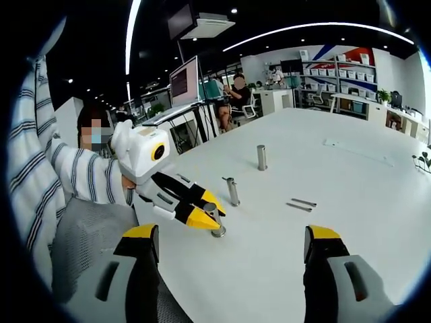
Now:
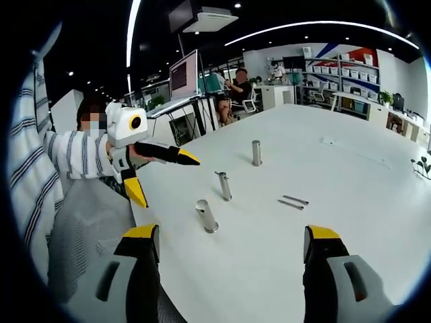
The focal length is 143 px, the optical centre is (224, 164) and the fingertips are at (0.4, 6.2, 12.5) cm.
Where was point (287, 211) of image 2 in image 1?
[294, 214]
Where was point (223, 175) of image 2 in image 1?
[231, 181]
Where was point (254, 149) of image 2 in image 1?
[260, 153]
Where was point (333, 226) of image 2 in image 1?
[334, 226]
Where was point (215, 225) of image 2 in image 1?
[223, 230]
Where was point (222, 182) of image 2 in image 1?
[230, 188]
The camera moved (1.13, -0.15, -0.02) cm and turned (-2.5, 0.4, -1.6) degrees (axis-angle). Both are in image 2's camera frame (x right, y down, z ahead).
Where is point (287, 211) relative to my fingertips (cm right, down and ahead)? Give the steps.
Match in image 1: (294, 214)
Lens distortion: too large to triangulate
Estimated depth ≈ 22.8 cm
Right of the camera ≈ 11.2 cm
Down from the camera ≈ 8.3 cm
From the fingertips = (right, down, depth) − fingertips = (11.2, 8.3, 22.8) − (0.4, 6.2, 12.5) = (10.8, 2.1, 10.3) cm
Would the fingertips close on that exact spot? no
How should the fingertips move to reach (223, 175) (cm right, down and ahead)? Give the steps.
Match in image 1: (231, 181)
Lens distortion: small
Corrected for the turn = (231, 181) rotated by (2.5, -0.4, 1.6) degrees = (230, 175)
Disparity in x = 230 − 223 = 7 px, too small to triangulate
Estimated depth ≈ 24.7 cm
Right of the camera = (x − centre x) × depth / focal length = (223 − 224) × 24.7 / 143 = -0.2 cm
Down from the camera = (y − centre y) × depth / focal length = (175 − 164) × 24.7 / 143 = 1.9 cm
From the fingertips = (right, down, depth) − fingertips = (-0.2, 1.9, 24.7) − (0.4, 6.2, 12.5) = (-0.6, -4.3, 12.2) cm
Would the fingertips close on that exact spot? no
